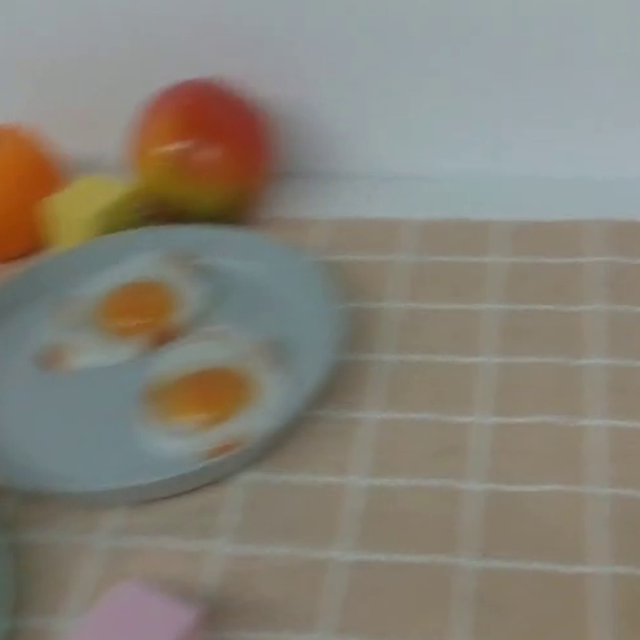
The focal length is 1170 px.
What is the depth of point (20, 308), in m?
0.577
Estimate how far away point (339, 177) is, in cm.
66.3
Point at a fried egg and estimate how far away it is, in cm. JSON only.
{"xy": [132, 307], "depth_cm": 56.9}
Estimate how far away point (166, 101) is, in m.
0.594
